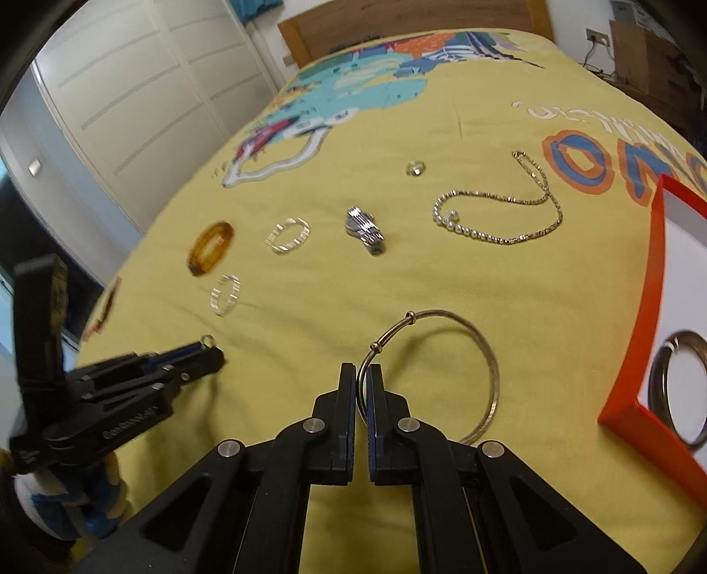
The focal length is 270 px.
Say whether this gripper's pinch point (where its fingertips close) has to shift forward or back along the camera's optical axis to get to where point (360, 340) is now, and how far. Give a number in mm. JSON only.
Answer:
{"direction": "forward", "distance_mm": 26}

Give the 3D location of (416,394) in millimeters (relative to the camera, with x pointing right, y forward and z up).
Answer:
(28, 127, -46)

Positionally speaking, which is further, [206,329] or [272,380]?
[206,329]

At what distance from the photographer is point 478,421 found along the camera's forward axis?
0.109m

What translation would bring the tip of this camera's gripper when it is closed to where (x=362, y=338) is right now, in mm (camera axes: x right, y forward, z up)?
(0, 26, 15)

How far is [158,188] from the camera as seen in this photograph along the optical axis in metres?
0.885

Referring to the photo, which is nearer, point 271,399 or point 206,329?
point 271,399

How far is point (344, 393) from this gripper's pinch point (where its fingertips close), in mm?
33

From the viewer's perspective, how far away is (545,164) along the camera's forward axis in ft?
0.583

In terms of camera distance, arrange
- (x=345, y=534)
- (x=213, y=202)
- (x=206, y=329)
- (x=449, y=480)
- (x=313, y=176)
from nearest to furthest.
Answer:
(x=449, y=480)
(x=345, y=534)
(x=206, y=329)
(x=313, y=176)
(x=213, y=202)

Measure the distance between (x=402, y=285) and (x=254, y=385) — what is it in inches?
4.56

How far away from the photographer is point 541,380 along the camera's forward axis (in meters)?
0.107

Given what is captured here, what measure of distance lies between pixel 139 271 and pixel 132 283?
0.029 m

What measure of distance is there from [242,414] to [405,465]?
130 mm

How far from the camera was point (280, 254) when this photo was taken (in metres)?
0.228

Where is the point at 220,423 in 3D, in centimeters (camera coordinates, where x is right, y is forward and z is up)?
(-9.7, 15.8, -8.5)

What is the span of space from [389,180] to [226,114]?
4.974ft

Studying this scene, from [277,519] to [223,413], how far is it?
146mm

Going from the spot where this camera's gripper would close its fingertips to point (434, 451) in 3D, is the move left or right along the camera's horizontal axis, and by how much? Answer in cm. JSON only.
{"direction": "right", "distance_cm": 2.0}

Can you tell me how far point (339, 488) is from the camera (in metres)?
0.112

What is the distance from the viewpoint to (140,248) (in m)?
0.541

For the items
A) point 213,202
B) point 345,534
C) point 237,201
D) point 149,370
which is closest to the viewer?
point 345,534

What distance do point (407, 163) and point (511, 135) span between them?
123mm

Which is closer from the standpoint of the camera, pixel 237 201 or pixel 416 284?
pixel 416 284

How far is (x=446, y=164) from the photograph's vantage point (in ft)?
0.707

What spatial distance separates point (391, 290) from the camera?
0.166m

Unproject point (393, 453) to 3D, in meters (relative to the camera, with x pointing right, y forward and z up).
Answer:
(0.010, 0.070, -0.044)
